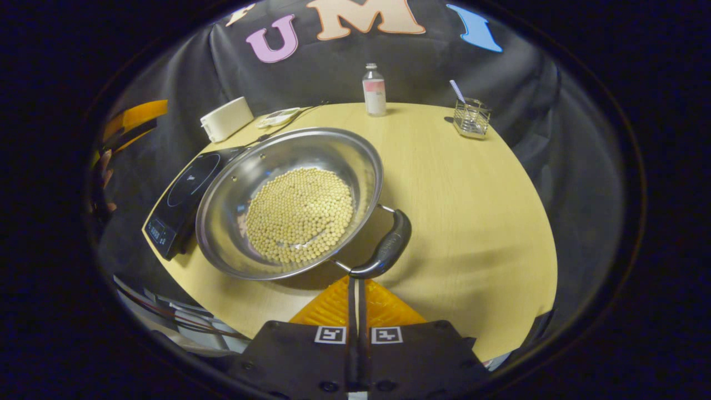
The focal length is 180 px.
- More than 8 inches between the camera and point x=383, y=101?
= yes
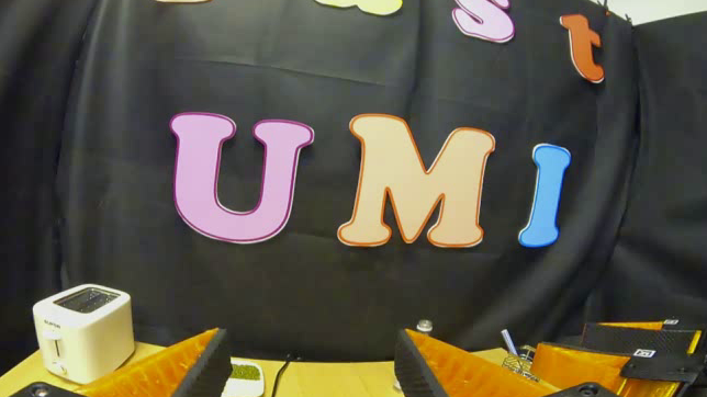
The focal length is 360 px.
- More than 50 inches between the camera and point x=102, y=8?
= no
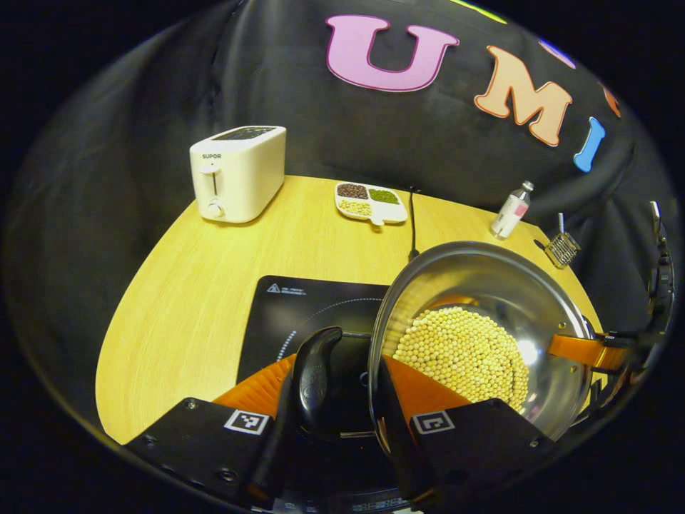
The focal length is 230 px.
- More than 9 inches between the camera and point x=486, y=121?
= yes
